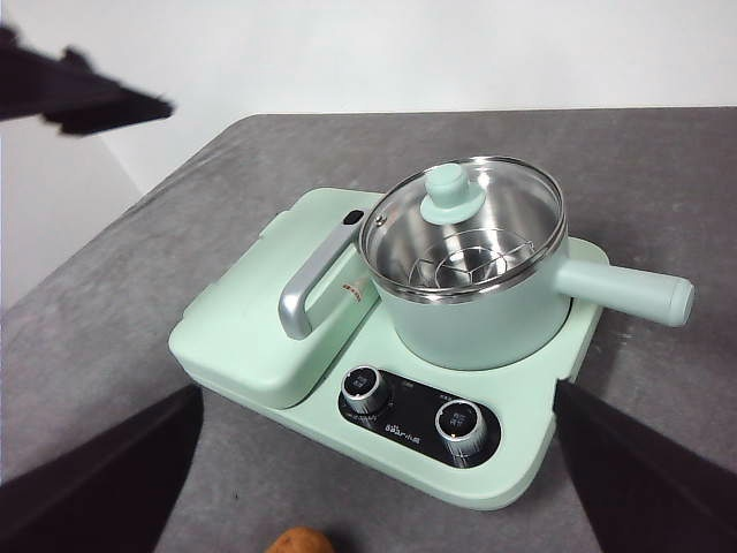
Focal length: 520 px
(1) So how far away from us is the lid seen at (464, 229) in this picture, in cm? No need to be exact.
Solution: 40 centimetres
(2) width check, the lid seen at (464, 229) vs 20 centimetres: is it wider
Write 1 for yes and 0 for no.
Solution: 0
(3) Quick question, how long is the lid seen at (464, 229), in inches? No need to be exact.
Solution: 6 inches
